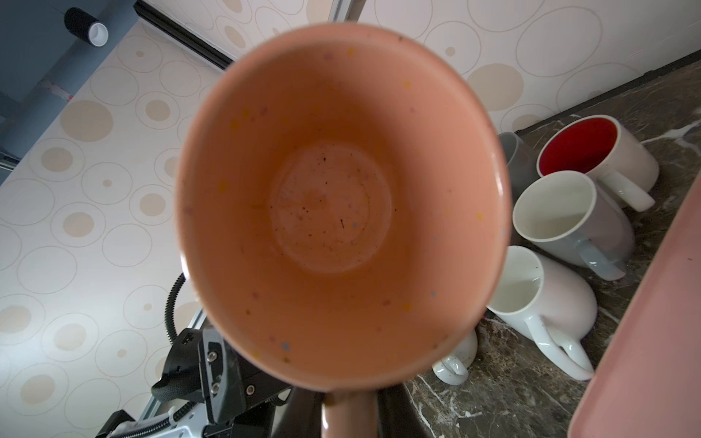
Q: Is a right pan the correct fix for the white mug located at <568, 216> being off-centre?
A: yes
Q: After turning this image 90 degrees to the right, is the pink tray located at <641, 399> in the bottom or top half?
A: bottom
